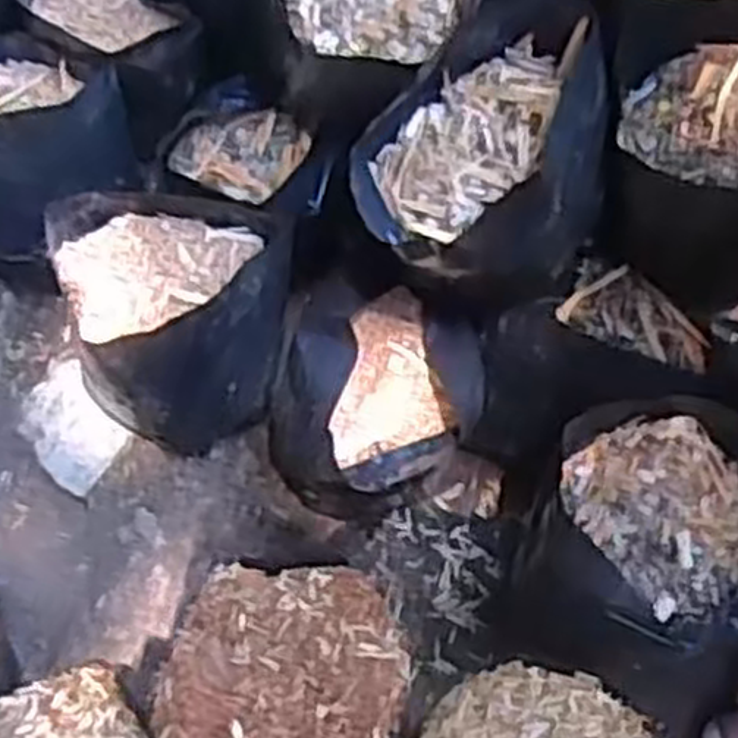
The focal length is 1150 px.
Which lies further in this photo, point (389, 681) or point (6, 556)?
point (6, 556)

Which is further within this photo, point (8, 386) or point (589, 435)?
point (8, 386)

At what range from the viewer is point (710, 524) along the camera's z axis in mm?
455

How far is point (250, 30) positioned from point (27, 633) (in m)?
0.298

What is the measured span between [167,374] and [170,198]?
0.082 meters

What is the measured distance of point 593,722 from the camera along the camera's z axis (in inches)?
15.81

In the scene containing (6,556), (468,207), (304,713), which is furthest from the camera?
(6,556)

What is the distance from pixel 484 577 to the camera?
20.76 inches

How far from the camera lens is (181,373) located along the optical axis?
1.602 ft

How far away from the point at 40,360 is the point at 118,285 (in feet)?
0.338

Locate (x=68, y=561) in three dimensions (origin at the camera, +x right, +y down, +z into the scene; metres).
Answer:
(-0.139, 0.089, 0.526)

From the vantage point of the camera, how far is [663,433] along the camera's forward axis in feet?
1.557

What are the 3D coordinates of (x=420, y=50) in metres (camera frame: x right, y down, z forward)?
(0.022, -0.138, 0.508)

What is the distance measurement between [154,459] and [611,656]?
230mm

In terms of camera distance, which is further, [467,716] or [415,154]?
[415,154]

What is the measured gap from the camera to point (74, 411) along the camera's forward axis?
0.561m

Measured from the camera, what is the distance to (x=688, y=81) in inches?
18.88

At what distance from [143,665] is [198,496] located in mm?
81

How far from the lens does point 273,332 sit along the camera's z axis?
502 millimetres

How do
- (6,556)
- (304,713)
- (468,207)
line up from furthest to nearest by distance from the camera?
(6,556), (468,207), (304,713)

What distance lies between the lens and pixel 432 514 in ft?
1.772

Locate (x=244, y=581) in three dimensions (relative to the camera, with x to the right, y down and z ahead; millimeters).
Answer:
(-46, 78, 418)

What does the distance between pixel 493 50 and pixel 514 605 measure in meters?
0.241
